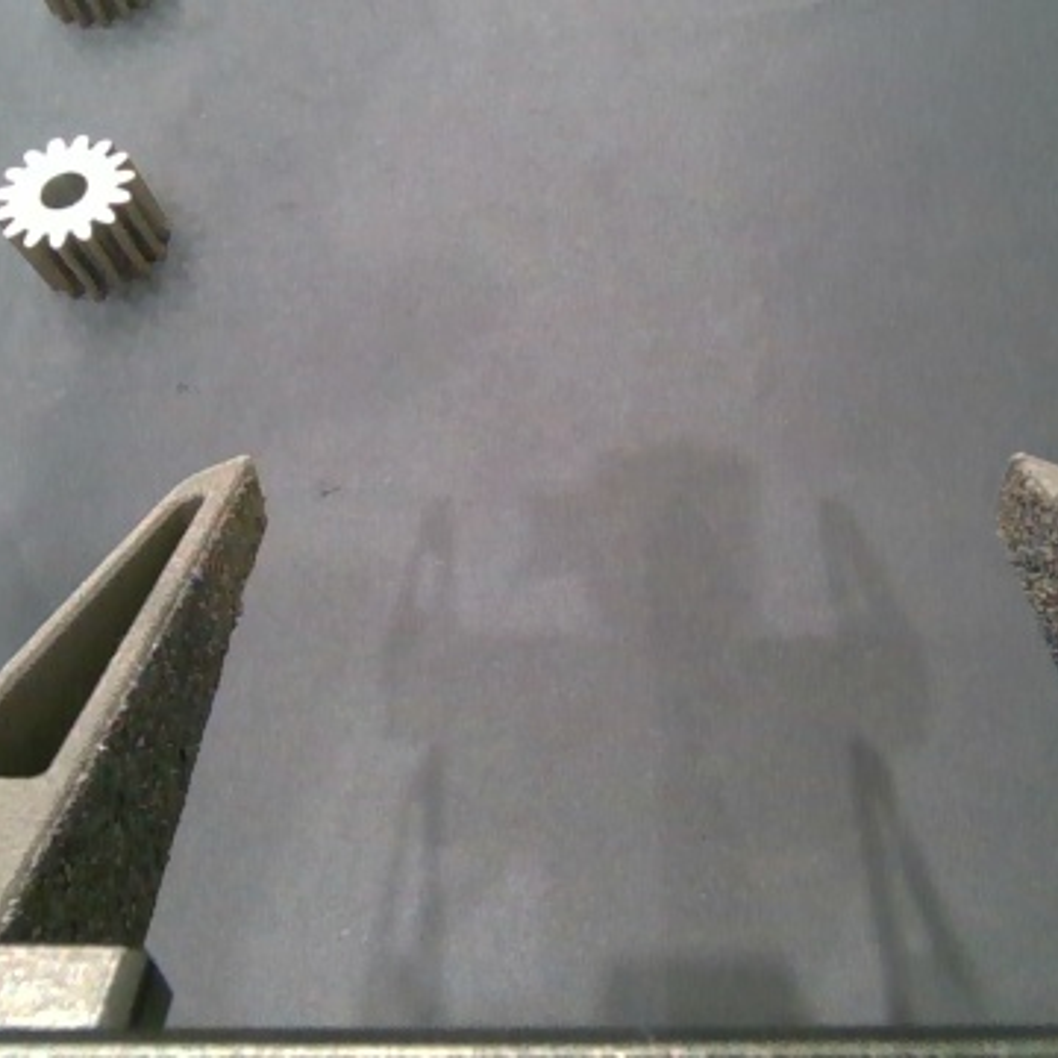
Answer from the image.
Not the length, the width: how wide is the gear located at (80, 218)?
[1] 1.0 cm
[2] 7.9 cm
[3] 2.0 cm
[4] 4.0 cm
4
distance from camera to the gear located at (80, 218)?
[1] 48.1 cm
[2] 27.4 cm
2
